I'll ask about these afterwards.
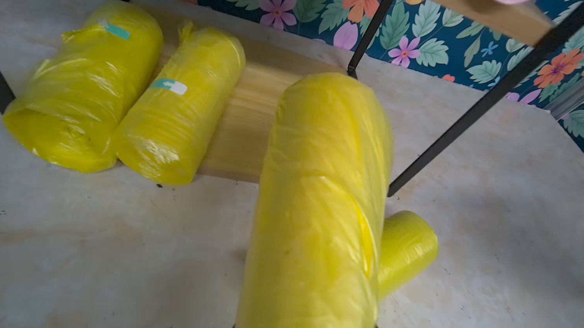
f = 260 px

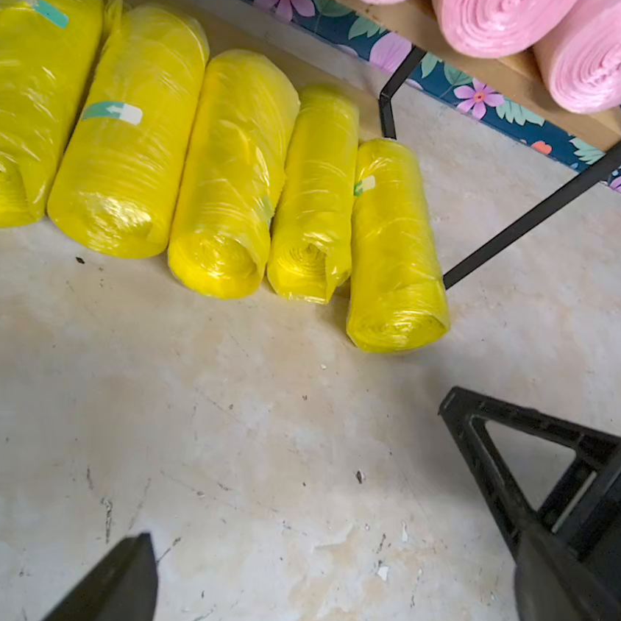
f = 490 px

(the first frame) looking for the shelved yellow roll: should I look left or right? left
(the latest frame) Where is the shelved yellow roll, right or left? left
